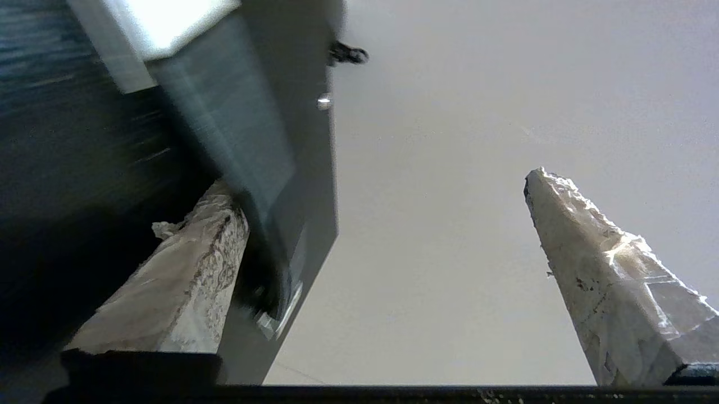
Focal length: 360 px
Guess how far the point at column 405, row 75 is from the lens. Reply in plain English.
Relative to the camera, the point at column 405, row 75 sits at a depth of 38.2 cm.

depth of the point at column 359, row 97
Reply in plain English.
The estimated depth of the point at column 359, row 97 from the camera is 39.1 cm.

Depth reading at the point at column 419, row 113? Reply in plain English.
The distance from the camera to the point at column 419, row 113 is 38.5 cm.

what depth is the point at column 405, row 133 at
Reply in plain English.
From where the picture was taken, the point at column 405, row 133 is about 38.9 cm away.

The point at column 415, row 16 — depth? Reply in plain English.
The estimated depth of the point at column 415, row 16 from the camera is 37.2 cm.

